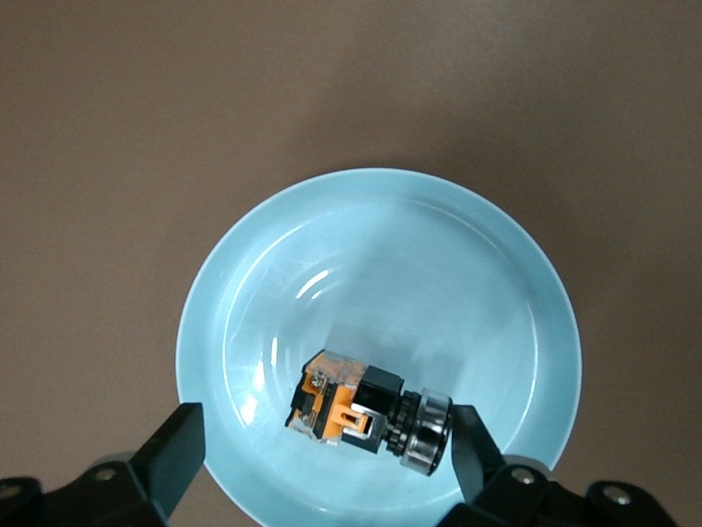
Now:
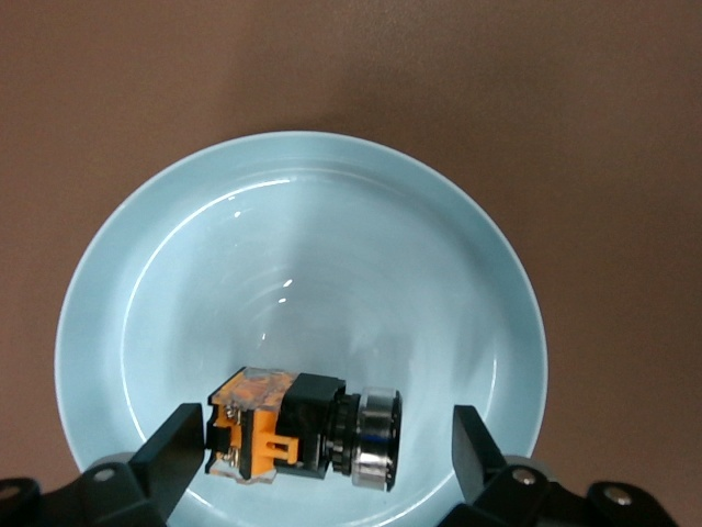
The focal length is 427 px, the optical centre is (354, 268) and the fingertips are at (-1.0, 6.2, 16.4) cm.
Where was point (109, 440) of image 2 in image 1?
[204, 392]
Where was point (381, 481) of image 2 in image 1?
[426, 466]
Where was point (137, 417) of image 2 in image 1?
[228, 379]
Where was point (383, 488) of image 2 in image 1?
[425, 472]
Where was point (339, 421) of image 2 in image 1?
[402, 411]
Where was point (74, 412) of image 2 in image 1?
[185, 369]
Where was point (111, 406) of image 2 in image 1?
[210, 369]
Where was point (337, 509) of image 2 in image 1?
[370, 486]
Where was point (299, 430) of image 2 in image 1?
[370, 410]
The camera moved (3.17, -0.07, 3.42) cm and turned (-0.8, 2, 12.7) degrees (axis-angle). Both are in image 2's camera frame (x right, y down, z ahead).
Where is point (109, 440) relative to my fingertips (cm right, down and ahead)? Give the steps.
Match in image 1: (204, 392)
Lens distortion: small
With the camera's turn undone = (204, 392) rotated by (0.8, -2, -12.7) degrees = (219, 419)
Shift in x = 219 - 109 = 110 px
Pixels from centre = 219 - 354 = -135 px
Depth = (focal length × move right - pixels from centre × move ahead) / shift = (427 × 3.17 - (-135) × 3.42) / 110 = (1353.59 - (-461.7)) / 110 = 1815.29 / 110 = 16.5 cm
Right of the camera ≈ -9.6 cm
Down from the camera ≈ 6.8 cm
From the fingertips = (right, down, depth) - fingertips = (-9.6, 6.8, 16.5) - (-1.0, 6.2, 16.4) = (-8.6, 0.6, 0.1) cm
Is that point where the fingertips would close? no
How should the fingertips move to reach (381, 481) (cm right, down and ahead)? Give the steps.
Match in image 1: (426, 466)
Lens distortion: small
With the camera's turn undone = (426, 466) rotated by (0.8, -2, -12.7) degrees = (451, 439)
Shift in x = 451 - 381 = 70 px
Pixels from centre = 451 - 354 = 97 px
Depth = (focal length × move right - pixels from centre × move ahead) / shift = (427 × 3.17 - 97 × 3.42) / 70 = (1353.59 - 331.74) / 70 = 1021.85 / 70 = 14.6 cm
Right of the camera = (x - centre x) × depth / focal length = (381 - 354) × 14.6 / 427 = 0.9 cm
Down from the camera = (y - centre y) × depth / focal length = (481 - 268) × 14.6 / 427 = 7.3 cm
From the fingertips = (right, down, depth) - fingertips = (0.9, 7.3, 14.6) - (-1.0, 6.2, 16.4) = (1.9, 1.1, -1.8) cm
Is that point where the fingertips would close? maybe
